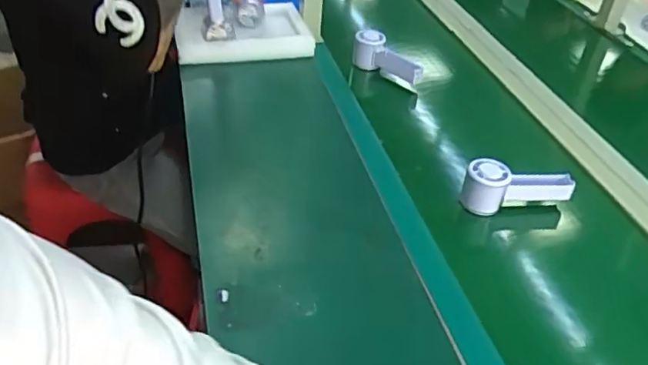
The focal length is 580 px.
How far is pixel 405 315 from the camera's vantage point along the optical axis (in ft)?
2.722

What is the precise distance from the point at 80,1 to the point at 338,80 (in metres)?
0.467

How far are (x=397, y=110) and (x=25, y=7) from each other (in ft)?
2.328

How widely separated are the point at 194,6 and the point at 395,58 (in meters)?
0.475

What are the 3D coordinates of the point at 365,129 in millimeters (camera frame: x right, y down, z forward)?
(68, -87, 957)

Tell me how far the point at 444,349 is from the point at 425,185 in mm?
432

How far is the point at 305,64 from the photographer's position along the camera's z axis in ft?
3.726

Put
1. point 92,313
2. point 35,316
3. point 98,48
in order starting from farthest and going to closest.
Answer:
point 98,48, point 92,313, point 35,316

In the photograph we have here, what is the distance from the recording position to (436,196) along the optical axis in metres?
1.162

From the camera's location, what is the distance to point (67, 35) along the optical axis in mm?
1049

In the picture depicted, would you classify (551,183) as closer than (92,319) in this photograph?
No

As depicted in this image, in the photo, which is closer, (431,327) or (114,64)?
(431,327)

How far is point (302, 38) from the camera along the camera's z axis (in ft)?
3.700

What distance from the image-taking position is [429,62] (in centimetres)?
262.1

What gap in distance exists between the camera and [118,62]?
105.4 cm

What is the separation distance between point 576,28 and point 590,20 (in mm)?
524

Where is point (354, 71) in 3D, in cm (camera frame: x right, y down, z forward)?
(6.1, -22.3, 117.1)

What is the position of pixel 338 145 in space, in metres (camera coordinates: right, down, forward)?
(0.021, -0.055, 0.875)

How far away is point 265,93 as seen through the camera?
990 millimetres

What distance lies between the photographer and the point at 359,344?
2.821 ft

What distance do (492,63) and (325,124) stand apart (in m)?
0.700

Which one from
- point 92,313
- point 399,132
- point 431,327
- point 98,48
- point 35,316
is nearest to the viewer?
point 35,316

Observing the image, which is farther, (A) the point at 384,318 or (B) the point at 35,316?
(A) the point at 384,318
